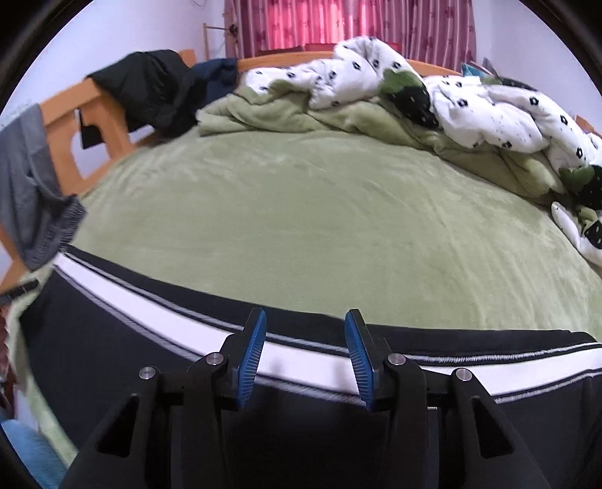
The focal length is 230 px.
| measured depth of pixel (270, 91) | 53.4 centimetres. |
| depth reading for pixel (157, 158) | 57.9 centimetres. |
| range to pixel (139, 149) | 64.7 centimetres. |
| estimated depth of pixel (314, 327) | 19.3 centimetres. |
